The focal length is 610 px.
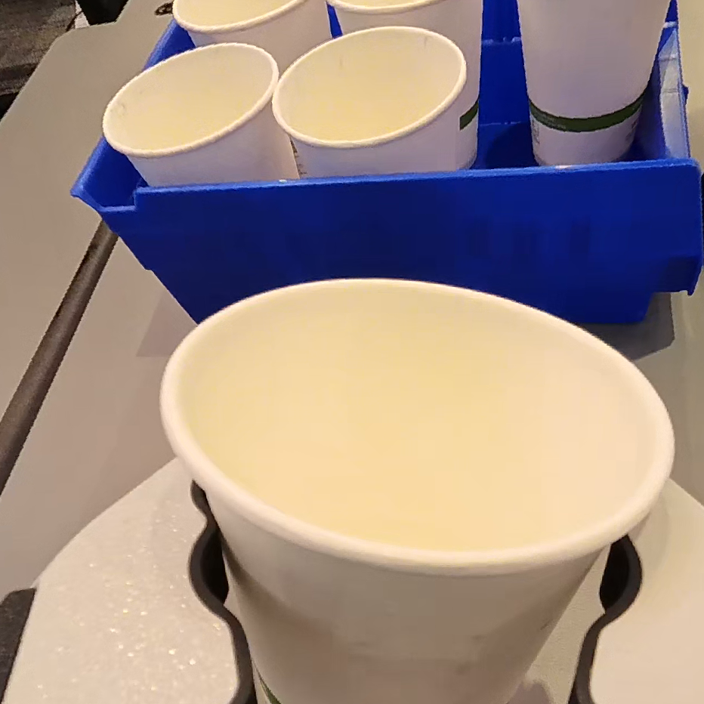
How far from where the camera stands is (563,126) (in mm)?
384

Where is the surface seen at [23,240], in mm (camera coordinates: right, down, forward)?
(-240, -69, 518)

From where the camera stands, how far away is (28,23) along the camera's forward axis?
2.863 metres

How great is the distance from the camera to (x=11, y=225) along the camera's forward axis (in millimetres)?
537

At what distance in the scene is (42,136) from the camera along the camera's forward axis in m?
0.617

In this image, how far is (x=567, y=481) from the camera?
12.3 cm

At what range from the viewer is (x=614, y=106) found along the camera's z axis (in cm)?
36.8

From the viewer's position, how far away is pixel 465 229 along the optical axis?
0.293m

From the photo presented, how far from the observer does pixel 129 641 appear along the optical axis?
0.075 meters

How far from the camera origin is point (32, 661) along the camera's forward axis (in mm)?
73
